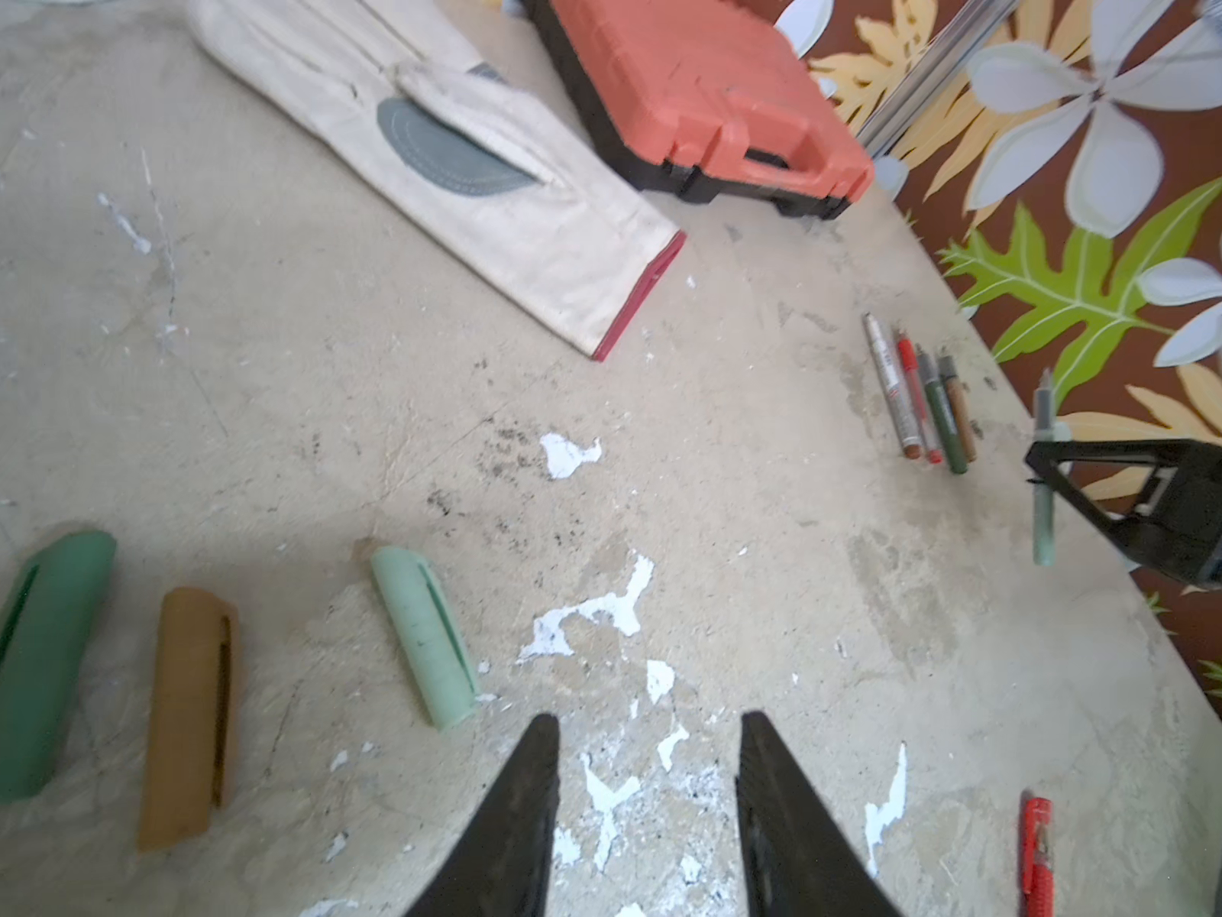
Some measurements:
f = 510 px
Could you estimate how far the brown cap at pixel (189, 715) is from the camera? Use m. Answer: 0.130 metres
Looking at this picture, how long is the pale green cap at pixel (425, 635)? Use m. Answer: 0.057 metres
